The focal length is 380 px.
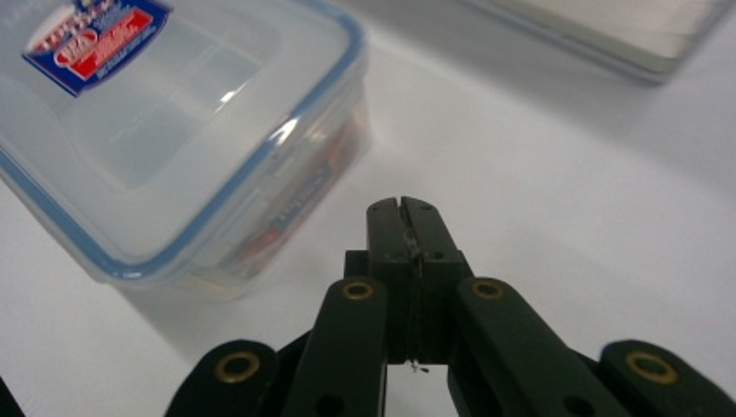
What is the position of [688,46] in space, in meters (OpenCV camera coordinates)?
(0.155, -0.078, 0.181)

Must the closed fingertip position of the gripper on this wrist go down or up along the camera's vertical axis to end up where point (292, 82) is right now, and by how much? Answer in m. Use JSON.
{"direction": "up", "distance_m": 0.051}

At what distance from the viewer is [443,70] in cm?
21.0

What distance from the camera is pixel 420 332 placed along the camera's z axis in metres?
0.079

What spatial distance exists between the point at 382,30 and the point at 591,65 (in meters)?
0.117

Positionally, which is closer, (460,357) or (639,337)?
(460,357)

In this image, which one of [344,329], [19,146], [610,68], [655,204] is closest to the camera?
[344,329]

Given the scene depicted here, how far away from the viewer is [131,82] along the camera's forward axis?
13.9cm

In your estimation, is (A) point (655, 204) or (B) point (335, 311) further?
(A) point (655, 204)

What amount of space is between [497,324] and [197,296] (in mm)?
158

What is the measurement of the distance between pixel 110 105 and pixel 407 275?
0.128m

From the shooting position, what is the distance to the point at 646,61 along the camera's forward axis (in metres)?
0.185

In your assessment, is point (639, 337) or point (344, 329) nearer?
point (344, 329)

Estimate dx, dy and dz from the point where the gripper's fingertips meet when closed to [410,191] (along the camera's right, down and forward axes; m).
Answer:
(0.012, -0.014, 0.074)

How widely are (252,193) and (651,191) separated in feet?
0.568

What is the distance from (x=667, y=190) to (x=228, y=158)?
18.7 centimetres

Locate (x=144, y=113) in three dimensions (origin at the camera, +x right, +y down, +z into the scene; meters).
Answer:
(-0.079, -0.034, 0.133)

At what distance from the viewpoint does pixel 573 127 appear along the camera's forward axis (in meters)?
0.187

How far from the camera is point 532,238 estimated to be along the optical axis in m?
0.170

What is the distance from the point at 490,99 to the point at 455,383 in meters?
0.163

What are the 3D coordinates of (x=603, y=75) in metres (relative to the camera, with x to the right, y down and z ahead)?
(0.123, -0.069, 0.195)

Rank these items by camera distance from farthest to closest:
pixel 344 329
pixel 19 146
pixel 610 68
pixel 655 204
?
1. pixel 610 68
2. pixel 655 204
3. pixel 19 146
4. pixel 344 329

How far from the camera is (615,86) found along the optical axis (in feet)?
0.629

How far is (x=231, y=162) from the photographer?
0.123m

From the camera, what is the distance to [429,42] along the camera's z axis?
0.716 feet

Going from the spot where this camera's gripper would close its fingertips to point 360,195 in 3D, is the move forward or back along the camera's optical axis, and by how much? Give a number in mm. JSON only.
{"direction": "forward", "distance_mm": 76}

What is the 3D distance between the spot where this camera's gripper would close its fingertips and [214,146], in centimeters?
6.7
